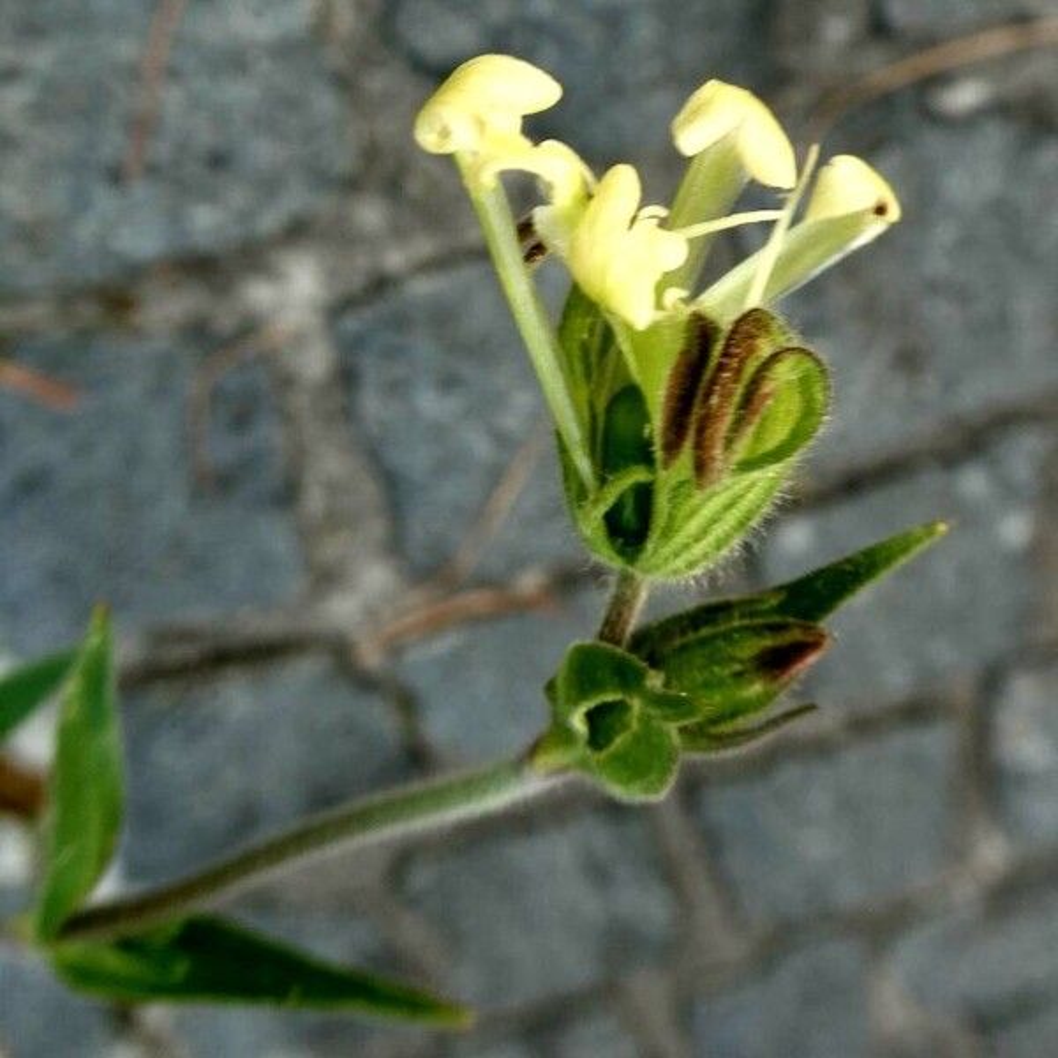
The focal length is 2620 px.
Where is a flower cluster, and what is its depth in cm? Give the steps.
Location: (644, 316)
Edges: (545, 73), (736, 542)
Apparent span = sqrt((736 - 545)^2 + (542 - 73)^2) = 506 px
True span ≈ 3.0 cm
Distance from the camera = focal length * true span / apparent span = 2620 * 3.0 / 506 = 15.5 cm
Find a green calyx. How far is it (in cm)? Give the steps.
Location: (683, 431)
Edges: (609, 561), (757, 311)
Apparent span = sqrt((757 - 609)^2 + (561 - 311)^2) = 291 px
True span ≈ 1.7 cm
Distance from the camera = focal length * true span / apparent span = 2620 * 1.7 / 291 = 15.3 cm
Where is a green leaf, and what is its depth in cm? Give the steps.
Location: (235, 972)
Edges: (52, 951), (468, 1011)
Apparent span = sqrt((468 - 52)^2 + (1011 - 951)^2) = 420 px
True span ≈ 3.2 cm
Distance from the camera = focal length * true span / apparent span = 2620 * 3.2 / 420 = 20.0 cm
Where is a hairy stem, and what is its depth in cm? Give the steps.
Location: (350, 820)
Edges: (59, 937), (646, 593)
Apparent span = sqrt((646 - 59)^2 + (937 - 593)^2) = 680 px
True span ≈ 4.6 cm
Distance from the camera = focal length * true span / apparent span = 2620 * 4.6 / 680 = 17.7 cm
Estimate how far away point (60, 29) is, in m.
0.243
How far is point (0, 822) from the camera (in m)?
0.269
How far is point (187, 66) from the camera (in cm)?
24.8
